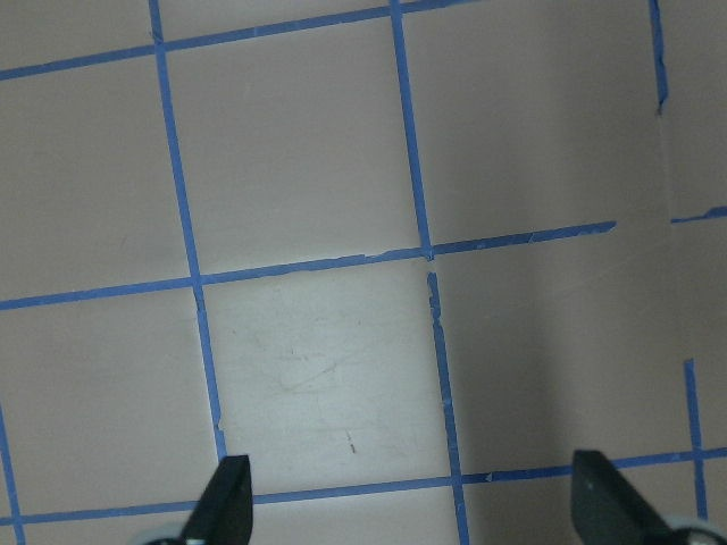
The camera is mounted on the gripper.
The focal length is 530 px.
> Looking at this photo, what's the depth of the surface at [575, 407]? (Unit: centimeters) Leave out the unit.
52.9
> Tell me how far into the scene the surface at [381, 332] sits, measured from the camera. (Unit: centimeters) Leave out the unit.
53.4
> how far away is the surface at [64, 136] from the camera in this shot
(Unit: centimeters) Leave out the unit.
53.2
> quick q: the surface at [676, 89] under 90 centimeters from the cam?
Yes.
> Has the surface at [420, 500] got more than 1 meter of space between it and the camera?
No.
